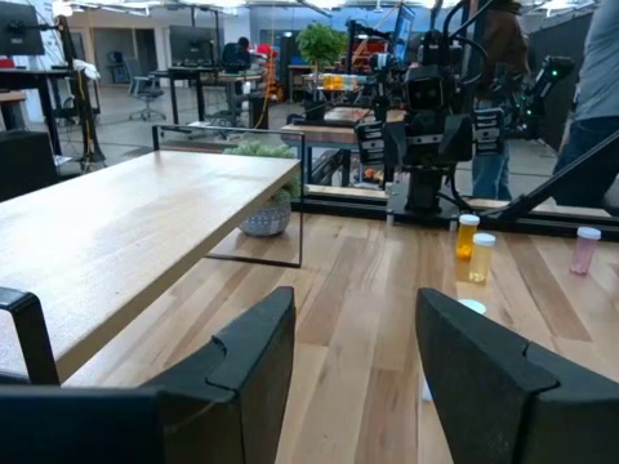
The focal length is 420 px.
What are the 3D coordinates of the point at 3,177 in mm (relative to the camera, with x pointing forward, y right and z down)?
(2926, -2103, -377)

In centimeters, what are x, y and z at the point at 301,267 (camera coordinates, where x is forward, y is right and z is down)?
(57.2, -1.1, 4.8)

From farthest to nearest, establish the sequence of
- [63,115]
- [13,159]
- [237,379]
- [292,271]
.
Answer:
[63,115] > [13,159] > [292,271] > [237,379]

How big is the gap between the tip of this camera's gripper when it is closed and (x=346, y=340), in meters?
0.325

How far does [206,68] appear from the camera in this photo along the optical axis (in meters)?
4.059

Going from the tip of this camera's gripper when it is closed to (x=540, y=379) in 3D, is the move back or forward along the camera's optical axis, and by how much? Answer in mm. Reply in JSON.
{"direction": "back", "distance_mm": 48}

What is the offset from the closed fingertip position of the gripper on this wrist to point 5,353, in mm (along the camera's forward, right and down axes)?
(63, -138, 30)

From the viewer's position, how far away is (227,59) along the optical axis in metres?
4.016

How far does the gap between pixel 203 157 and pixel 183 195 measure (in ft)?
0.505

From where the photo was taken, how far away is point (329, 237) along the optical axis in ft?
2.201

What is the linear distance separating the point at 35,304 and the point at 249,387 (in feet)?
0.422

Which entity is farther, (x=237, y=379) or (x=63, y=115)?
(x=63, y=115)

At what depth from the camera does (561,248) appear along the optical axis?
638 mm

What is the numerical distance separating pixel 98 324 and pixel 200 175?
26.7 cm

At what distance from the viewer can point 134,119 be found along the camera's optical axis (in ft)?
14.826

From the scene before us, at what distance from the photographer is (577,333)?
0.431 m

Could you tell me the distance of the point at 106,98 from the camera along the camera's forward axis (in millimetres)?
4554

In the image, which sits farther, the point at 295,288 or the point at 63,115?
the point at 63,115

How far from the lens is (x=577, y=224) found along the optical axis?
2.258ft

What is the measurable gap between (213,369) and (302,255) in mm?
532

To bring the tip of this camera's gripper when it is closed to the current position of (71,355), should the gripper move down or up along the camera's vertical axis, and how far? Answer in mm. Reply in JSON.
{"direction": "down", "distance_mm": 31}

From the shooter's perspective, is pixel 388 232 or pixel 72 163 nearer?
pixel 388 232

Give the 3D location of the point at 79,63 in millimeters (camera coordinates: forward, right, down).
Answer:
(4069, -2204, -1615)

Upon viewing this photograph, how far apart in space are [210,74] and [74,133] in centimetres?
174.2

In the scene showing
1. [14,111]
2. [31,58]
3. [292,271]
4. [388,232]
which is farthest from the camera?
[31,58]

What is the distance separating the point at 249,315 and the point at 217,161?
441 mm

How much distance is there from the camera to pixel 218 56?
4130 millimetres
